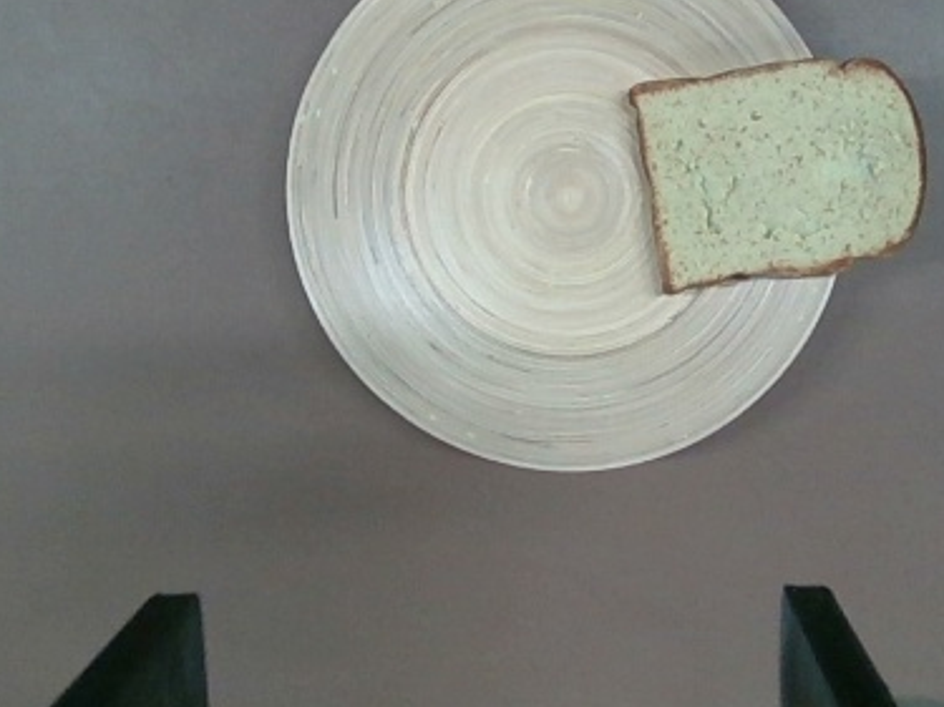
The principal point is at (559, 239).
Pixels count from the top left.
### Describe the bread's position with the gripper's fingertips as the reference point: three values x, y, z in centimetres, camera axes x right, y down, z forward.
(12.5, -9.9, 33.5)

